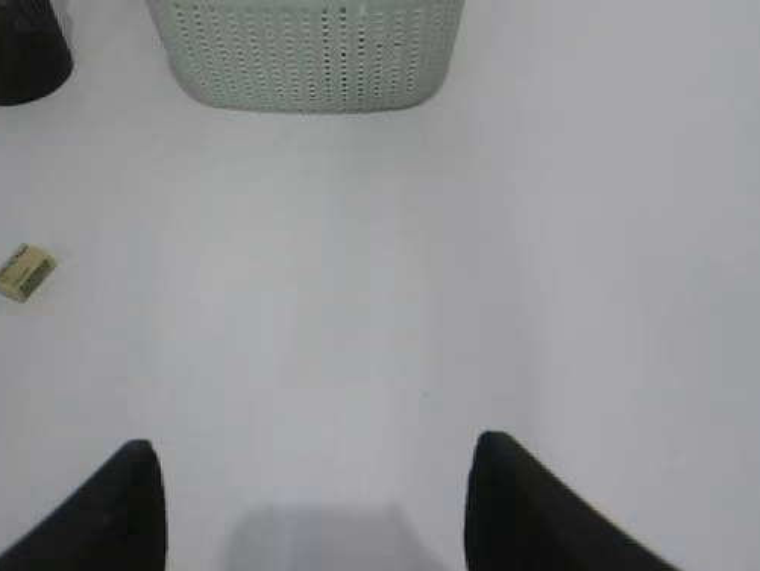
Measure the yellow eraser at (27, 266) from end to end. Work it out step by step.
Real span: about 3.2 cm
Edge pixels: (3, 294), (42, 251)
Apparent span = sqrt((42 - 3)^2 + (294 - 251)^2) = 58 px
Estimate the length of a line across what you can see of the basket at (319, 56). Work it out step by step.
Real span: about 18.0 cm
Edge pixels: (169, 56), (451, 56)
Apparent span = 451 - 169 = 282 px
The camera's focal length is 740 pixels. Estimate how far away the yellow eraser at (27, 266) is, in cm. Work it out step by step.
Distance from the camera = focal length * real span / apparent span = 740 * 3.2 / 58 = 40.8 cm
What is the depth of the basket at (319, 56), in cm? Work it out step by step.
Distance from the camera = focal length * real span / apparent span = 740 * 18.0 / 282 = 47.2 cm
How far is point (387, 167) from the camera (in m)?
0.462
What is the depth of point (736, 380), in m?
0.362
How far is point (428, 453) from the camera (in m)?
0.352
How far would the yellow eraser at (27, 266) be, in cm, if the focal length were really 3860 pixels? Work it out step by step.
Distance from the camera = focal length * real span / apparent span = 3860 * 3.2 / 58 = 213.0 cm
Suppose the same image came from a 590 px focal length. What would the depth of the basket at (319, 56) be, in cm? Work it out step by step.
Distance from the camera = focal length * real span / apparent span = 590 * 18.0 / 282 = 37.7 cm
